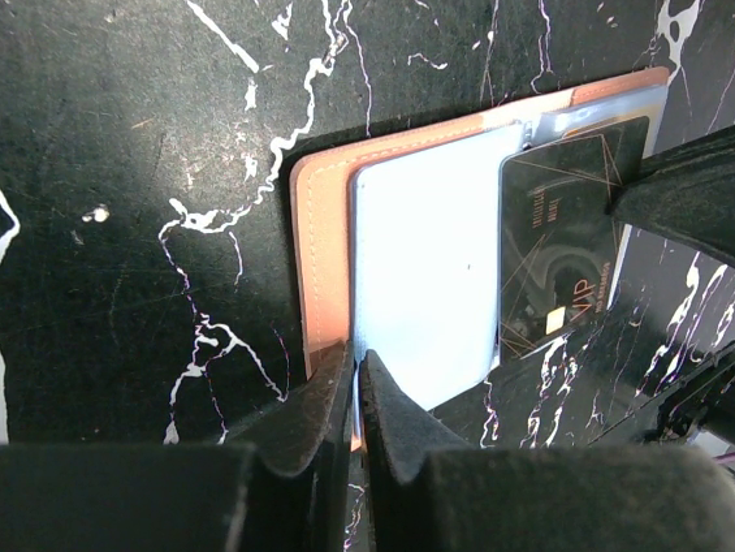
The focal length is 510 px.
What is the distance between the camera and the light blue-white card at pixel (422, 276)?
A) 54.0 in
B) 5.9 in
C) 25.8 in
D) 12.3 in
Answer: B
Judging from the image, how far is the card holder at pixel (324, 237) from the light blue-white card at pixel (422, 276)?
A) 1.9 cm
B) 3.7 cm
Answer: B
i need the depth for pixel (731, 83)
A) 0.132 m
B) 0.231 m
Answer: B
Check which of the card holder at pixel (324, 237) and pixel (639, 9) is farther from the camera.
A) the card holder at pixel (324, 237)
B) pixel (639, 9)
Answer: B
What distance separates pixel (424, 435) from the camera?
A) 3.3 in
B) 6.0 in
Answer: A
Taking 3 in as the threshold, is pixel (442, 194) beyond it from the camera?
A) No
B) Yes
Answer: B
